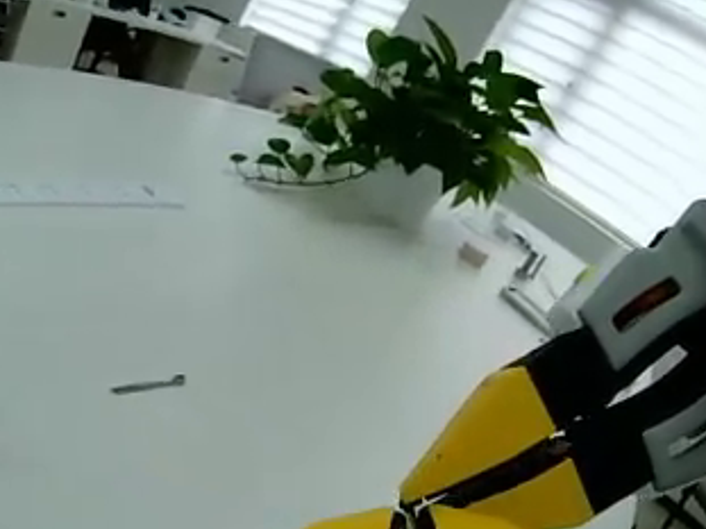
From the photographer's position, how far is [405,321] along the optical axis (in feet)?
1.746

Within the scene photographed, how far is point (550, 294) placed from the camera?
0.978m

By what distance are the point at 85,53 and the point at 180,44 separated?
856mm

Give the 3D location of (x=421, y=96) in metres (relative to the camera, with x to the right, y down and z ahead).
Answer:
(0.106, -0.276, 0.745)

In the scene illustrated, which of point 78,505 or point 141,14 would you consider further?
point 141,14

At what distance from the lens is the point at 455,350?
52.3cm

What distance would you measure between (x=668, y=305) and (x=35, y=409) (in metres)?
0.295

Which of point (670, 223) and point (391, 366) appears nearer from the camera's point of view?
point (391, 366)

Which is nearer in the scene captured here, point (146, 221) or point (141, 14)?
point (146, 221)

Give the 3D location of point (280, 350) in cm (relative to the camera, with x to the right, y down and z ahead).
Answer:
(-5.9, 6.8, 37.7)

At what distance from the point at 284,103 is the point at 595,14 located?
1.771 m

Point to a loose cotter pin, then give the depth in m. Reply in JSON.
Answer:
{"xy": [144, 387], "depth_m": 0.274}

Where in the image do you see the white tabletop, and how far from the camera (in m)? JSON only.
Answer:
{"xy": [262, 316], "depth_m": 0.409}

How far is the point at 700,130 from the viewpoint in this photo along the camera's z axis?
5.898 ft

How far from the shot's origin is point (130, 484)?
209mm

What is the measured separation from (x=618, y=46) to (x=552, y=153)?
0.706 m

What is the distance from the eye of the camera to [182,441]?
0.831 ft

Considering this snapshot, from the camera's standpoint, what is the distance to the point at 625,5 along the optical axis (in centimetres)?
198.1

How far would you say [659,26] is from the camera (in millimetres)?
1882
